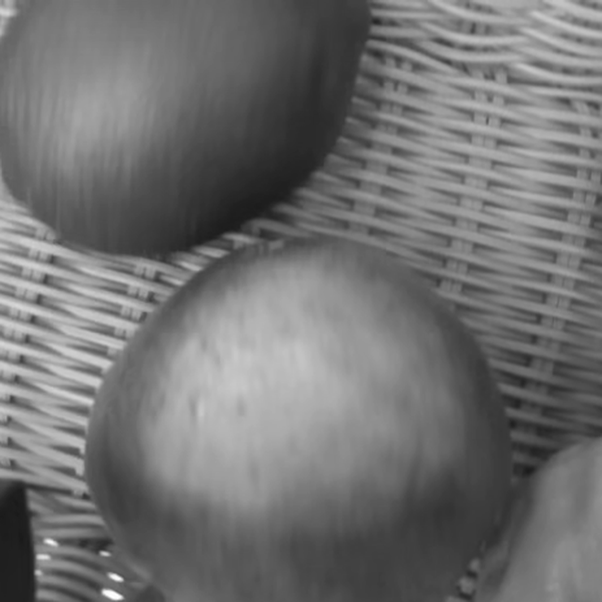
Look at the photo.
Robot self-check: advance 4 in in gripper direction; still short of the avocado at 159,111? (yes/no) no
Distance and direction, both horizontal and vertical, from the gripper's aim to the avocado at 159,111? left 1.2 in, up 2.1 in
